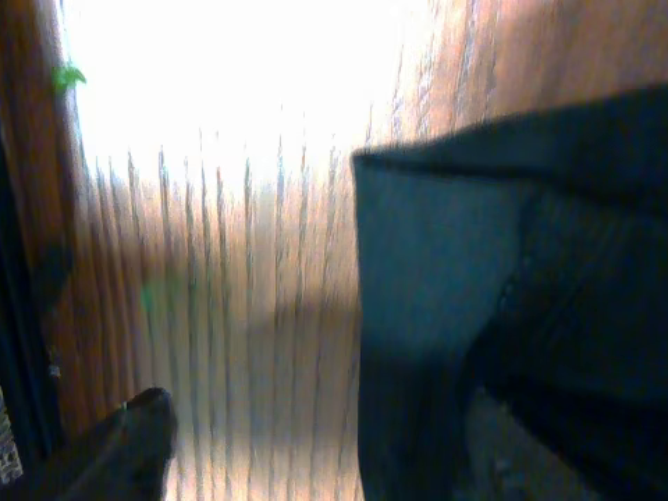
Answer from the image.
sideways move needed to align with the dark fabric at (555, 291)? 0.046 m right
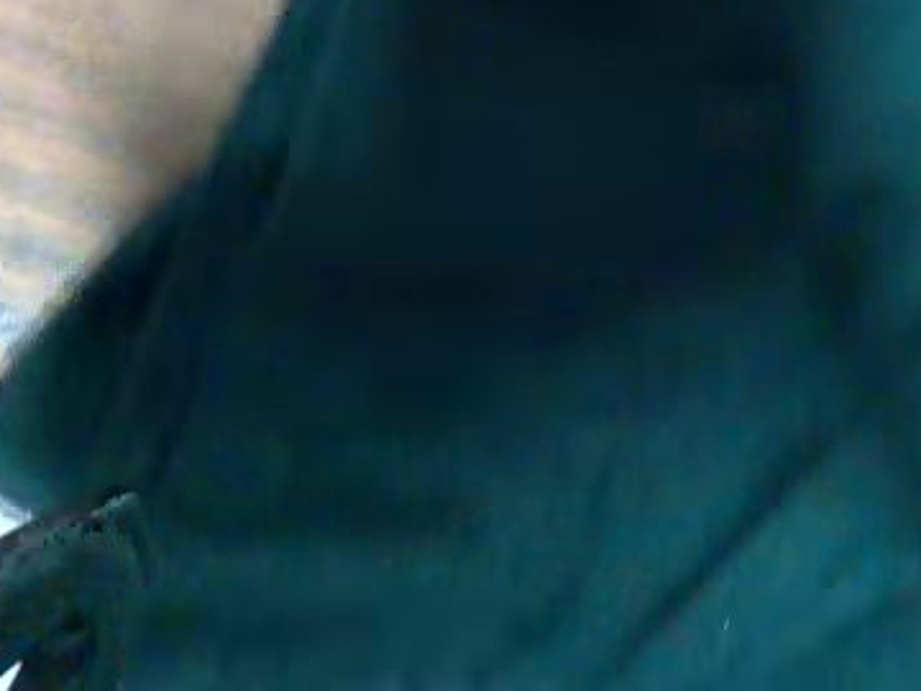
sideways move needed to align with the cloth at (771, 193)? 0.050 m right
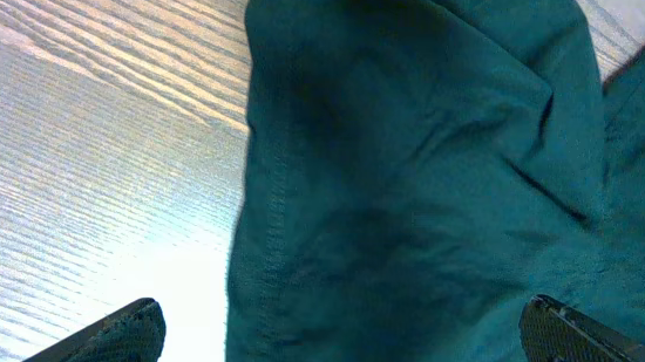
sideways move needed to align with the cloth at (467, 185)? 0.095 m right
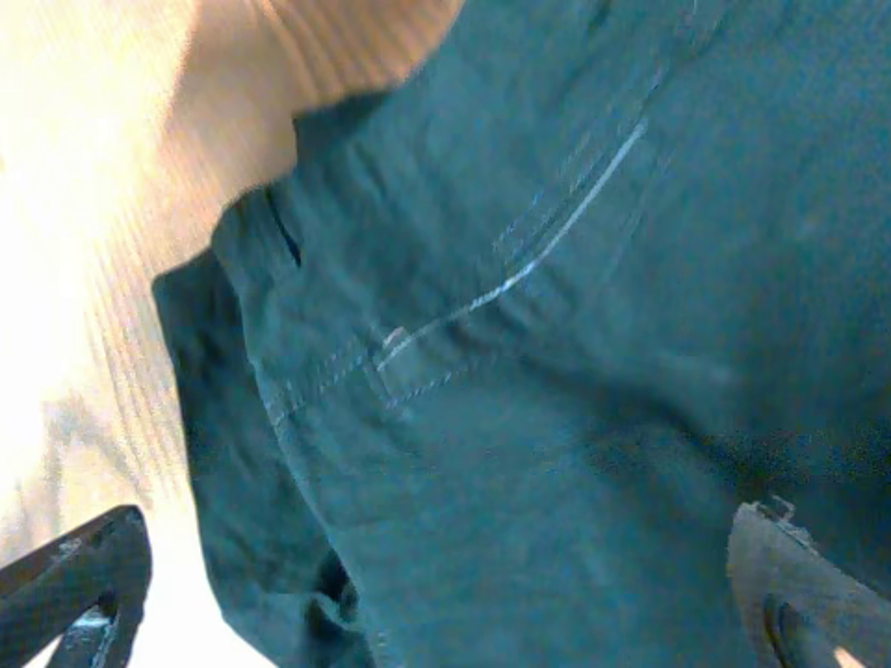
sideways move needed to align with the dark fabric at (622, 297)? 0.064 m right
